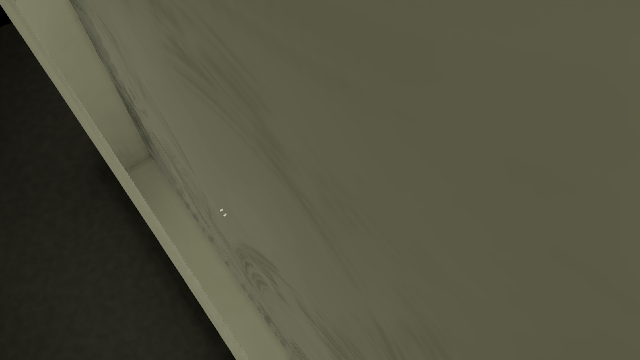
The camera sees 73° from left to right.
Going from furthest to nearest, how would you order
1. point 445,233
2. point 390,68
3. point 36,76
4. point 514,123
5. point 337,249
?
point 36,76, point 337,249, point 445,233, point 390,68, point 514,123

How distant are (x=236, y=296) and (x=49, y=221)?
1098mm

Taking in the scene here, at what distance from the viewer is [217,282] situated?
2206mm

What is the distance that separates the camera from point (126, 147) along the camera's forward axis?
2.33 metres

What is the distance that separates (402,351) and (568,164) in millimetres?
423

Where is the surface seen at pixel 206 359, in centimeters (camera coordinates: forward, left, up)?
(204.4, 54.0, -85.4)

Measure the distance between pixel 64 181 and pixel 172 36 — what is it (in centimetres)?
216.3

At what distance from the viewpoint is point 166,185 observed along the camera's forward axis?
2.44 metres

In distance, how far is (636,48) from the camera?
147 millimetres

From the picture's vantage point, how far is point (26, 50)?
283.8 cm

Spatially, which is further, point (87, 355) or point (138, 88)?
point (87, 355)

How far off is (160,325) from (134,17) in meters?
1.71

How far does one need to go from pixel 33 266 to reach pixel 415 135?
2.48m

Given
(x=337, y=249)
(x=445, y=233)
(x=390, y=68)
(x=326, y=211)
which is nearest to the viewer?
(x=390, y=68)

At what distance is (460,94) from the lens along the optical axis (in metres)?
0.23

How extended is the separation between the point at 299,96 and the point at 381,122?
11.4cm

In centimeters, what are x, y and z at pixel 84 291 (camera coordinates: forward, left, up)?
(214.7, 117.8, -55.8)

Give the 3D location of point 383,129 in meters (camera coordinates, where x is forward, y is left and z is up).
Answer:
(0.306, -0.045, 0.036)

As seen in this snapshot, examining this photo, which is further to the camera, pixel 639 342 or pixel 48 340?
pixel 48 340

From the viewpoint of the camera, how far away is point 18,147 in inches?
98.31

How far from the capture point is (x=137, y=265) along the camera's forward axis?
222.8 centimetres

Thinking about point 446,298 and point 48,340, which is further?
point 48,340

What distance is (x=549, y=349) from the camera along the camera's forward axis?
0.28 metres
